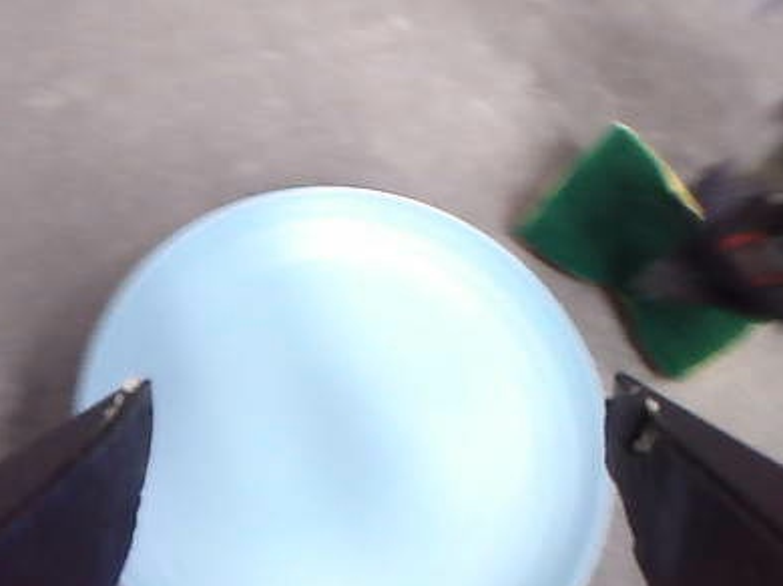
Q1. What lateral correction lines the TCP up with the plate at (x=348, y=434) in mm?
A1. Relative to the jaws, the side-to-side position of the plate at (x=348, y=434) is 13 mm to the left.

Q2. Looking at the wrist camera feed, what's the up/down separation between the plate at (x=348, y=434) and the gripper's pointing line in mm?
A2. The gripper's vertical error to the plate at (x=348, y=434), expressed in its own frame, is 136 mm down.

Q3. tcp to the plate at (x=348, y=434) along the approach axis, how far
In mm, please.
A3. The approach depth from the fingertips to the plate at (x=348, y=434) is about 199 mm.

